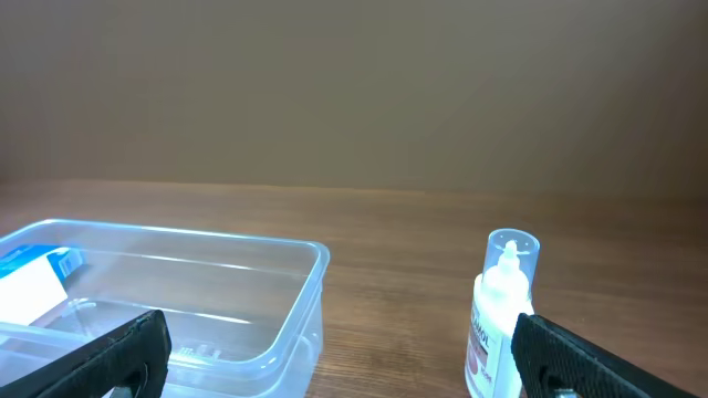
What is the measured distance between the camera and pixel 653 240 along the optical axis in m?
0.455

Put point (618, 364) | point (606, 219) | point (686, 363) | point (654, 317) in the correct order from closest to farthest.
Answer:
1. point (618, 364)
2. point (686, 363)
3. point (654, 317)
4. point (606, 219)

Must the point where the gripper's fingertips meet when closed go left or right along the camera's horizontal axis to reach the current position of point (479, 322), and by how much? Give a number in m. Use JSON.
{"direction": "right", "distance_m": 0.087}

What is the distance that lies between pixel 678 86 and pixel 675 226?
0.630 ft

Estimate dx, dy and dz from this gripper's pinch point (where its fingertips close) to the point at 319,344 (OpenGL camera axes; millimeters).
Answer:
(-27, -93, -217)

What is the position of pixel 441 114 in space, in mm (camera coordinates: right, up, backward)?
(143, 131, -563)

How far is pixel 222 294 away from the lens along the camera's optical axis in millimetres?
348

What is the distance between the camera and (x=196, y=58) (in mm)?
591

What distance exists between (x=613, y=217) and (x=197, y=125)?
2.256ft

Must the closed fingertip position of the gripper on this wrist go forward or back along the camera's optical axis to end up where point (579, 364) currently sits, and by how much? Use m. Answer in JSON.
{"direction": "back", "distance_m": 0.025}

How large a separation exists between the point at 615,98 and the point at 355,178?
0.408 meters

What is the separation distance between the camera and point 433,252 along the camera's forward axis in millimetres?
455

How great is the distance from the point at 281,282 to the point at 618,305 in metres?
0.332

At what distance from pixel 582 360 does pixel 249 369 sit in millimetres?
168

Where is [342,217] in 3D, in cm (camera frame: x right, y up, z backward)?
(-1.3, -3.0, -54.9)

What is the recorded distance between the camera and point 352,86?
22.36 inches

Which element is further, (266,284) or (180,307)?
(180,307)

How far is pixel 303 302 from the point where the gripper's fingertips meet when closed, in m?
0.147

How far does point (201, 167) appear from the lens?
0.686m

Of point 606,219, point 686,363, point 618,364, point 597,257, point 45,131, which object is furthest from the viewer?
point 45,131

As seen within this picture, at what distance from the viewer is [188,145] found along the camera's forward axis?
2.196 feet

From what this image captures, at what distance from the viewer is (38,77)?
66.2 centimetres

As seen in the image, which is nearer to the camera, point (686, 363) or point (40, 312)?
point (686, 363)

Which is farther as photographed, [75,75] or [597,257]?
[75,75]

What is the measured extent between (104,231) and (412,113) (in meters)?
0.438

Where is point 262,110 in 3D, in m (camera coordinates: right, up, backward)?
(-0.150, 0.150, -0.612)

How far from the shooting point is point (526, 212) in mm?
537
